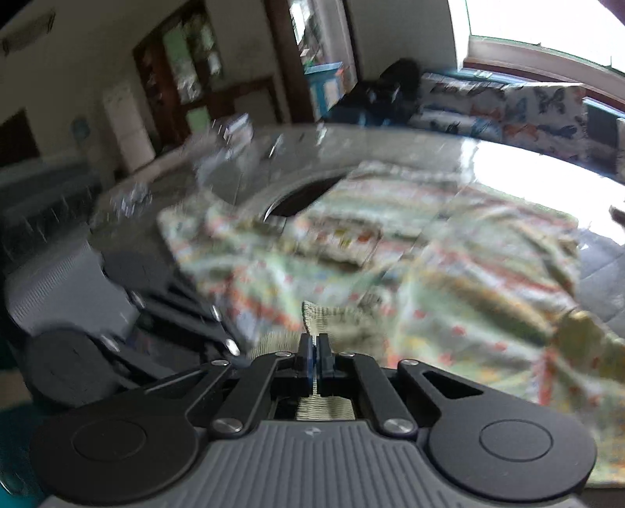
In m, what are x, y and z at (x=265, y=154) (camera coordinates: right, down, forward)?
(-0.102, -0.255, 0.591)

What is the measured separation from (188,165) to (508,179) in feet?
2.313

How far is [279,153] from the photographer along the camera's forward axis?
57.6 centimetres

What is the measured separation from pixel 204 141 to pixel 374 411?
67.2cm

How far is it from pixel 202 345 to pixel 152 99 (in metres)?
5.077

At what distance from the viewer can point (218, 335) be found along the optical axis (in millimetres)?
163

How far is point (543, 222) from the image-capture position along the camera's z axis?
0.262 m

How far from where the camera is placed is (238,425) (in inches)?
2.16

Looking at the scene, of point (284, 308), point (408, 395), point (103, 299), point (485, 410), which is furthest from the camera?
point (284, 308)

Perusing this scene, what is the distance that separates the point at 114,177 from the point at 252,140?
171.97 inches

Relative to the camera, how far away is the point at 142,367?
0.115 m

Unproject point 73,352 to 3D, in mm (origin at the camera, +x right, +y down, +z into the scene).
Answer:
(-111, 38, 97)

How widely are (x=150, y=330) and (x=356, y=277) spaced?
17.7 centimetres

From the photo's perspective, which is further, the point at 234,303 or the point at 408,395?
the point at 234,303

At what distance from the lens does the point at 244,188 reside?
47.1 centimetres

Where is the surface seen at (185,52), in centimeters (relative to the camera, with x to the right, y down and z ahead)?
(-177.6, -305.5, 291.5)

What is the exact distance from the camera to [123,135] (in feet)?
10.784

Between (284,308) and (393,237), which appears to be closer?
(284,308)

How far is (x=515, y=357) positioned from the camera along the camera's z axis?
0.162m

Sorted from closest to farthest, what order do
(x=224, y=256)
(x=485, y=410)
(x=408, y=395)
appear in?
(x=485, y=410), (x=408, y=395), (x=224, y=256)

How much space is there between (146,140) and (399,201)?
4651mm

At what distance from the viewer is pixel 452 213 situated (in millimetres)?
307
